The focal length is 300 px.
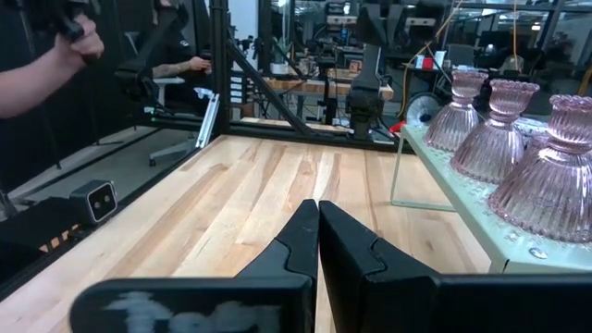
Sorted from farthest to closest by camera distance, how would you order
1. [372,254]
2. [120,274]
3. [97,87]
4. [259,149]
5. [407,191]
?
[97,87] > [259,149] > [407,191] > [120,274] > [372,254]

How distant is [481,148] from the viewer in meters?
0.292

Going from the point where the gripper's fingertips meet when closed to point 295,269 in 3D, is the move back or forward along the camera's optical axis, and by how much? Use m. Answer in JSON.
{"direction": "back", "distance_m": 0.049}

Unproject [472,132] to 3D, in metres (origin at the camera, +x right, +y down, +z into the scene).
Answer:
(0.185, -0.033, 0.311)

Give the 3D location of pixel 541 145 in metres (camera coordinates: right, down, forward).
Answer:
(0.181, -0.014, 0.219)

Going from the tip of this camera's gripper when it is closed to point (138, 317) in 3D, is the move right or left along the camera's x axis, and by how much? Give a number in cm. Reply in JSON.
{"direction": "left", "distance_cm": 2.8}

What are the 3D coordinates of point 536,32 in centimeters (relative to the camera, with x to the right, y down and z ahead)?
(232.8, -126.2, 286.1)

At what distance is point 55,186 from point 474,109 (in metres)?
2.643

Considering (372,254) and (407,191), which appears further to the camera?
(407,191)

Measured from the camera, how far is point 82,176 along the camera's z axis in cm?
230.6

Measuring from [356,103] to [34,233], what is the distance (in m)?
1.845

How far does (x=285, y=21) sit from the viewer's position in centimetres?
217.7

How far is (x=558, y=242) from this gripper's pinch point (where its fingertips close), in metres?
0.190

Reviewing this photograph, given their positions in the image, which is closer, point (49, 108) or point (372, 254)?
point (372, 254)

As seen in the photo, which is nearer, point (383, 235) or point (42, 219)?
point (383, 235)

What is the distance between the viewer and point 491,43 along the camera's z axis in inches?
116.57

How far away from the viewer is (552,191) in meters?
0.203

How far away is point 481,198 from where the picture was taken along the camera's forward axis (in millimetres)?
252

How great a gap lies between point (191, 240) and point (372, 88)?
1.713 feet

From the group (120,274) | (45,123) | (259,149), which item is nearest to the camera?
(120,274)

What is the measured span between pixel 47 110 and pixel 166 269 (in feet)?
8.662

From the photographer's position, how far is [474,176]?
0.955ft

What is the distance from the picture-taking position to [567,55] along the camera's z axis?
9.304ft

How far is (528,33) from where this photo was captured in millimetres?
2877

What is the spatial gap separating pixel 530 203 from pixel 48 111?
9.620ft

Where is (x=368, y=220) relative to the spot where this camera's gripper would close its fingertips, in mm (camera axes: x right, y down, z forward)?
(101, 66, 343)

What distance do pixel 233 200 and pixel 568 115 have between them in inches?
16.12
